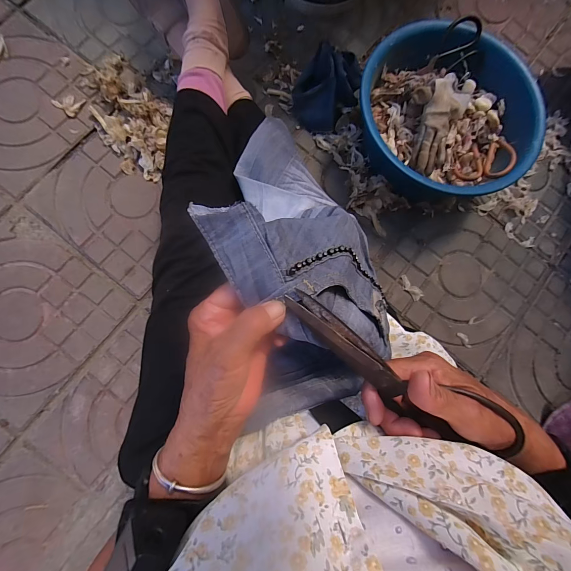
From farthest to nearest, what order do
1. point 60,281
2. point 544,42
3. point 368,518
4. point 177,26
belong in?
1. point 544,42
2. point 60,281
3. point 177,26
4. point 368,518

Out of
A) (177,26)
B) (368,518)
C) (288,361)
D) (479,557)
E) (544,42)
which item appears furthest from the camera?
(544,42)

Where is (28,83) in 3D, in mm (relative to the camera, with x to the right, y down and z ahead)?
(-523, -413, 617)

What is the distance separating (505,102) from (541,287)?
0.377 m

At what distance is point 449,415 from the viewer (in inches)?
7.83

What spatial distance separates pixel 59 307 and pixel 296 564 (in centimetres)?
61.9

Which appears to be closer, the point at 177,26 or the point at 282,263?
the point at 282,263

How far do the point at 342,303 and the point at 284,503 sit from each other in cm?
14.4

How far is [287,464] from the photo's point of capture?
0.617 ft

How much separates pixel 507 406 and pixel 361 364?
0.110 meters

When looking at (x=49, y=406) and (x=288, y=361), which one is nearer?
(x=288, y=361)

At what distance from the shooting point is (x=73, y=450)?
54.6 centimetres

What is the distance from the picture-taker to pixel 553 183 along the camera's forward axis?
0.652 m

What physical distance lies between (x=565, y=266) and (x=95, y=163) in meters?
0.999

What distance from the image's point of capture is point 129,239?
0.598 meters

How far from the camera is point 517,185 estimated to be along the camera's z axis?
2.116ft

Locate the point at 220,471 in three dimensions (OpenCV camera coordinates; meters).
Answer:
(-0.050, 0.145, 0.233)

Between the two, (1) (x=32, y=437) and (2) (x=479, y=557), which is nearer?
(2) (x=479, y=557)

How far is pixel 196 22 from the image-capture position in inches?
18.51

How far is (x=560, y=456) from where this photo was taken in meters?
0.223

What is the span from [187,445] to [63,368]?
496 mm

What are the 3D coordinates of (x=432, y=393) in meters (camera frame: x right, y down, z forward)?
(0.096, 0.071, 0.194)

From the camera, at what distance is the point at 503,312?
605 millimetres
